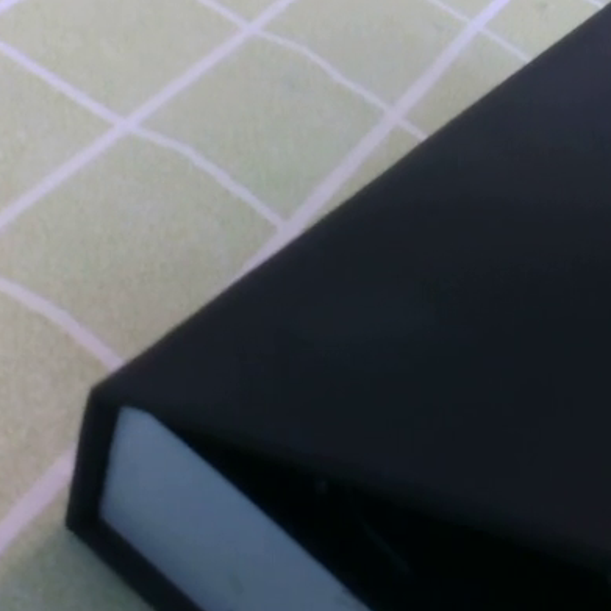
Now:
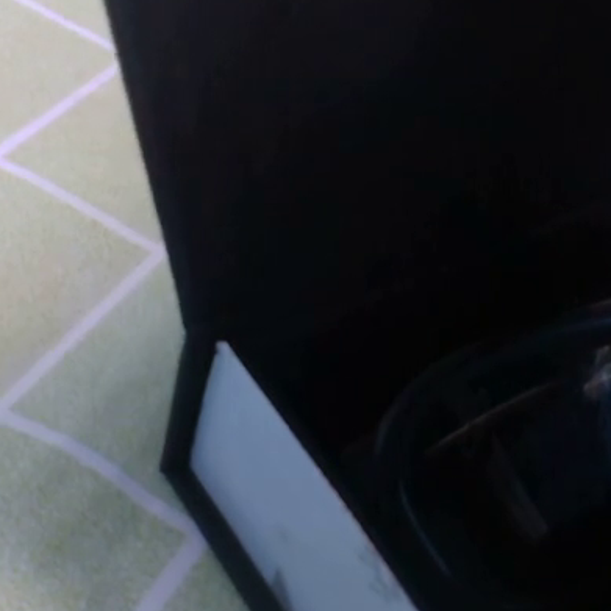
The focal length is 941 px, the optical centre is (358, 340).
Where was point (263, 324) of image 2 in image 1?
moved
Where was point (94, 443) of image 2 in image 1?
[44, 295]
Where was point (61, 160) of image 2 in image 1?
[33, 34]
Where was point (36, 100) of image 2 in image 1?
out of view
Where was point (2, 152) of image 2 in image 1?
out of view
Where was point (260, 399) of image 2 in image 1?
moved
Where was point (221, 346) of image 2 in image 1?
moved
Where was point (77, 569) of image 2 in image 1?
[19, 406]
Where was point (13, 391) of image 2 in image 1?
out of view
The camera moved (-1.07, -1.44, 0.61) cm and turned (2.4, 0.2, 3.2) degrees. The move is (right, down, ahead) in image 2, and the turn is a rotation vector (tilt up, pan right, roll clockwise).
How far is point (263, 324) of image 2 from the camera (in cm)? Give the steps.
In image 1: it moved, so can't triangulate
Depth ≈ 13.0 cm
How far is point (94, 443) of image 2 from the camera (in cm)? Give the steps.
In image 1: (44, 295)
Lens distortion: small
With the camera's turn undone = (44, 295) rotated by (-2.4, -0.2, -3.2) degrees = (40, 352)
Parallax in y = 352 - 443 = -91 px
Pixels from centre = 352 - 340 = 12 px
Depth = (focal length × move down - pixels from centre × move ahead) / parallax = (941 × (-1.44) - 12 × 0.61) / (-91) = (-1355.04 - 7.32) / (-91) = -1362.36 / (-91) = 15.0 cm
